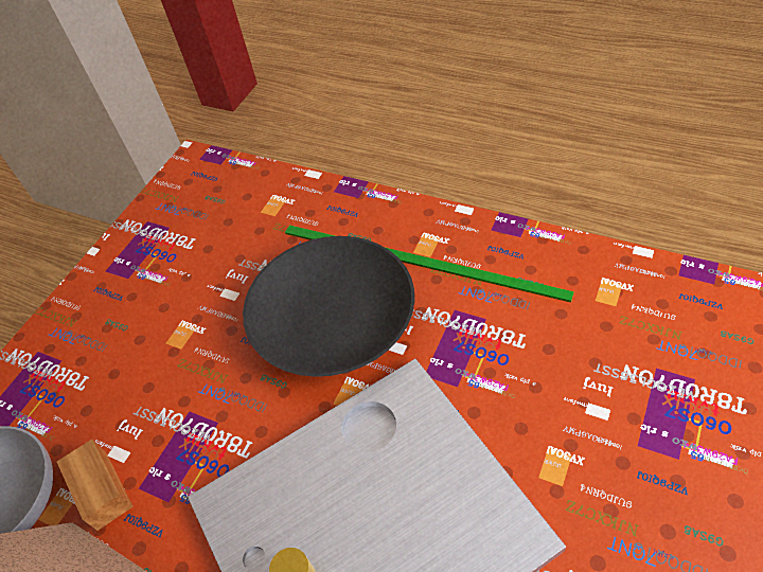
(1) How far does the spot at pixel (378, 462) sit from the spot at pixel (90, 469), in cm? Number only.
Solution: 22
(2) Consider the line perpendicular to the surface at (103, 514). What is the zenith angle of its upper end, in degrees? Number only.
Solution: 90
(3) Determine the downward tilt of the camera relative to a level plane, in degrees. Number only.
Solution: 52
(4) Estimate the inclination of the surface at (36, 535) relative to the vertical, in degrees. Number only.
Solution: 28
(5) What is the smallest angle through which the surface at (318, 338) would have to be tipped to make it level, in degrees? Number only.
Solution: 0
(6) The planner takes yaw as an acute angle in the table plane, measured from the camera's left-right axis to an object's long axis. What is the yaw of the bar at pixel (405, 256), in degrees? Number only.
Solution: 22
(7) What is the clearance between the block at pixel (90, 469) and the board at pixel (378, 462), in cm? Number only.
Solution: 5
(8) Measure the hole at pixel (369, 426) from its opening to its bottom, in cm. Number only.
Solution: 1
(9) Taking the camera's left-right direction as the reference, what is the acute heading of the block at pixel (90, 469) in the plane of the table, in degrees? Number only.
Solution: 54
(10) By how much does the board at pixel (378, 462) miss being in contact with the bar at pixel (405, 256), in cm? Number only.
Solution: 10
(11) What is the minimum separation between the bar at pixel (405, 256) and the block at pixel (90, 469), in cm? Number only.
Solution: 27
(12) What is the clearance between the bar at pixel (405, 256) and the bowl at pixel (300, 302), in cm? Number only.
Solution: 2
